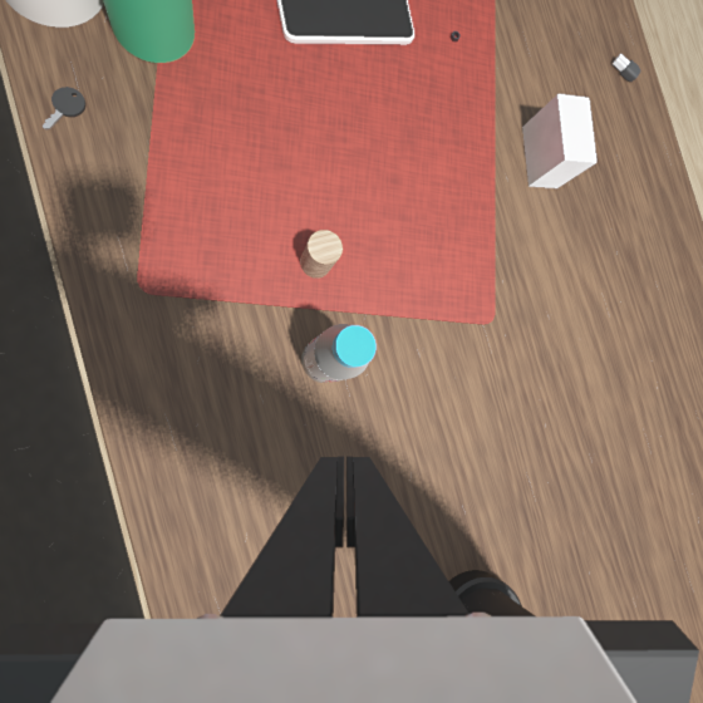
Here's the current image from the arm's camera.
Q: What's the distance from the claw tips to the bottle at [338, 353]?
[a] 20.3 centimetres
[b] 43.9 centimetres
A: [a]
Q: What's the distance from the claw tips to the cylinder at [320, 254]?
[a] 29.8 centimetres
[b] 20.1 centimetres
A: [a]
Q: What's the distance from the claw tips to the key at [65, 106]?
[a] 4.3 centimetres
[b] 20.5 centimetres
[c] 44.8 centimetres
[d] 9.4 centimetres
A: [c]
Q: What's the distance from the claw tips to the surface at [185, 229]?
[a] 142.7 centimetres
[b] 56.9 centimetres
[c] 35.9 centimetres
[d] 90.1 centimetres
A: [c]
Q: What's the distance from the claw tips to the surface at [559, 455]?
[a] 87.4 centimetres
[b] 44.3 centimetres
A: [b]
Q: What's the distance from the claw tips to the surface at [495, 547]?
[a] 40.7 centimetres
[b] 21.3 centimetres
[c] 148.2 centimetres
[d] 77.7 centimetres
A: [a]
